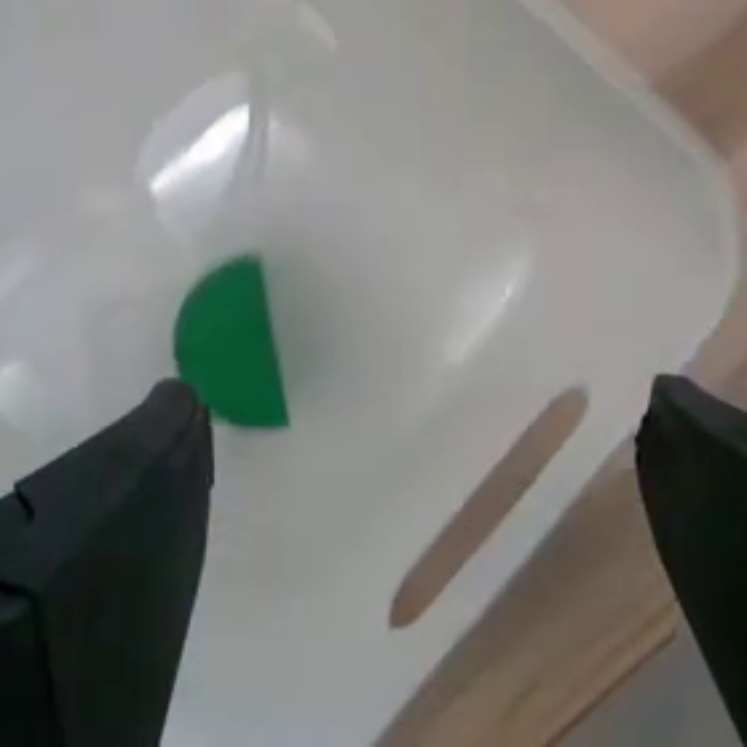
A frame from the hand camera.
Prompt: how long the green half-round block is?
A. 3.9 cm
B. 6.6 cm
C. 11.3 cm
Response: A

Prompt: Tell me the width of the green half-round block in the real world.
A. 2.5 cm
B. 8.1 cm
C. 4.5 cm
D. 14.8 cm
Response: A

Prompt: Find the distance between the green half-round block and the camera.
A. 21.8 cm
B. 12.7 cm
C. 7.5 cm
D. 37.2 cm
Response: A

